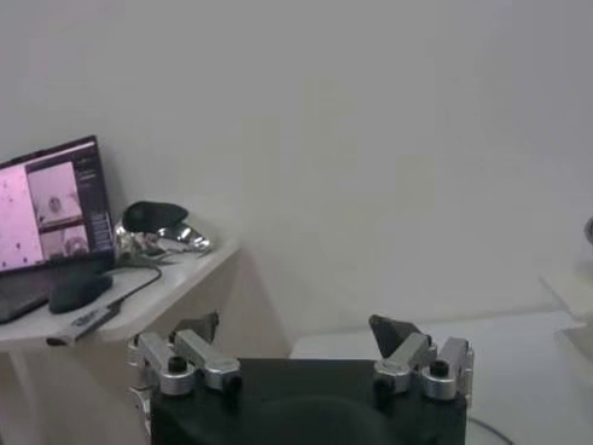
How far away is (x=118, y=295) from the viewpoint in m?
0.537

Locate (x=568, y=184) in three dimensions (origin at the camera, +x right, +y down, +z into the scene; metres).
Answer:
(0.414, -0.058, 0.622)

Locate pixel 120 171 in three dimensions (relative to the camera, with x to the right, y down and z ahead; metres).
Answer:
(-0.353, -0.102, 0.783)

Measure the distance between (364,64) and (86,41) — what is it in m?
0.527

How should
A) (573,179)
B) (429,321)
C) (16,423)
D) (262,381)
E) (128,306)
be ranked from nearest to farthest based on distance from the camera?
(262,381)
(128,306)
(573,179)
(429,321)
(16,423)

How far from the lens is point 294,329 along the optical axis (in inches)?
30.09

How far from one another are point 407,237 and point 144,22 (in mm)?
607

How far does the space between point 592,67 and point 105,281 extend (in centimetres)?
77.4

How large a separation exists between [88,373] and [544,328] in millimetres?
921

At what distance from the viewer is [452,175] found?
0.654 meters

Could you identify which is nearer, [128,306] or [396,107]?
[128,306]

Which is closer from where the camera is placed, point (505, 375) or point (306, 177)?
point (505, 375)

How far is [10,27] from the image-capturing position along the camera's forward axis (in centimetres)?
77.4

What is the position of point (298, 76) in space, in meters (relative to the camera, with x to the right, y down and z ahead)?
(0.003, -0.245, 0.676)

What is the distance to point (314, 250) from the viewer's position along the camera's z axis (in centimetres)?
72.7

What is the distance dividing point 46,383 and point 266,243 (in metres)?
0.678

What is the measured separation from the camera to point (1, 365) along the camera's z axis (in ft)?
2.662

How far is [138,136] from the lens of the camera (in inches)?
29.91

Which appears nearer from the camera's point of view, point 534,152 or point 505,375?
point 505,375

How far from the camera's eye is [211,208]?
0.755 metres

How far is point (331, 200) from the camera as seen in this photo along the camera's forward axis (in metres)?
0.703

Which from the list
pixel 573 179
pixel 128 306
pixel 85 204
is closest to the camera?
pixel 128 306

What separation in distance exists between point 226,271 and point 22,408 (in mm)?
568
